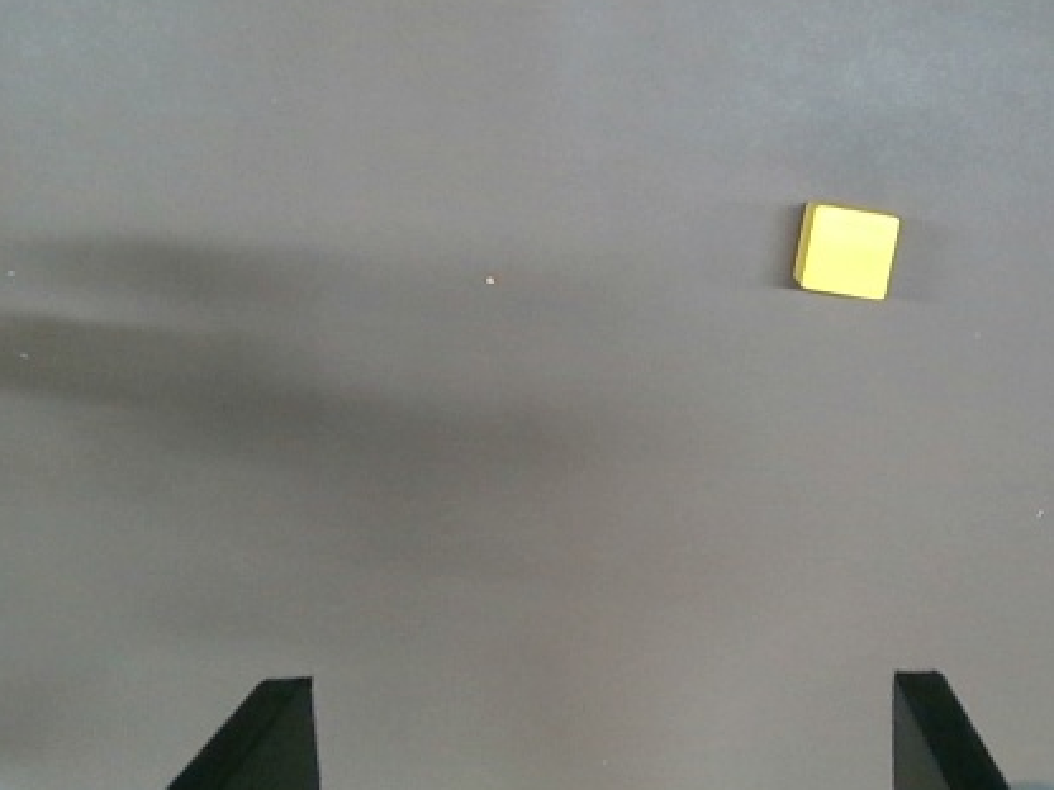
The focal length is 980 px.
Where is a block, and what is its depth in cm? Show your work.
Location: (844, 249)
Endpoints: (795, 244), (893, 259)
Apparent span = √((893 − 795)² + (259 − 244)²) = 99 px
Actual span ≈ 5.9 cm
Depth = focal length × actual span / apparent span = 980 × 5.9 / 99 = 58.4 cm
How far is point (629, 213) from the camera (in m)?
0.62
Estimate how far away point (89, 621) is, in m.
0.68
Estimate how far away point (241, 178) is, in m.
0.62
